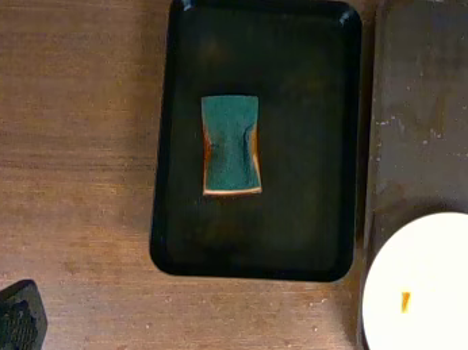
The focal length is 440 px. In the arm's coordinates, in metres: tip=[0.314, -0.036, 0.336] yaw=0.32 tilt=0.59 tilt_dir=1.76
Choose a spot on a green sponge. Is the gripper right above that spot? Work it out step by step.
Green sponge: at (230, 177)
Spot straight below the gripper: (233, 225)
Offset right in the image: about -0.004 m
Offset up in the image: about 0.046 m
Image right, in the arm's axes = (cos(yaw), sin(yaw)) = (cos(0.32), sin(0.32)) = (0.949, 0.315)
Image up, in the arm's axes = (-sin(yaw), cos(yaw)) = (-0.315, 0.949)
Move = offset right * image right + offset up * image up = -0.004 * (0.949, 0.315) + 0.046 * (-0.315, 0.949) = (-0.018, 0.042) m
New position = tip + move = (0.314, -0.036) + (-0.018, 0.042) = (0.296, 0.006) m
Distance to move = sqrt((-0.018)^2 + 0.042^2) = 0.046 m
Lined up (within 0.02 m)? 0.046 >= 0.02, so no
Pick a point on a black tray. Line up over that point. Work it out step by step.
Black tray: at (269, 46)
Spot straight below the gripper: (233, 225)
Offset right in the image: about 0.034 m
Offset up in the image: about 0.186 m
Image right, in the arm's axes = (cos(yaw), sin(yaw)) = (cos(0.32), sin(0.32)) = (0.949, 0.315)
Image up, in the arm's axes = (-sin(yaw), cos(yaw)) = (-0.315, 0.949)
Move = offset right * image right + offset up * image up = 0.034 * (0.949, 0.315) + 0.186 * (-0.315, 0.949) = (-0.026, 0.187) m
New position = tip + move = (0.314, -0.036) + (-0.026, 0.187) = (0.288, 0.151) m
Distance to move = sqrt((-0.026)^2 + 0.187^2) = 0.189 m
Lined up before the move (within 0.02 m)? 0.189 >= 0.02, so no
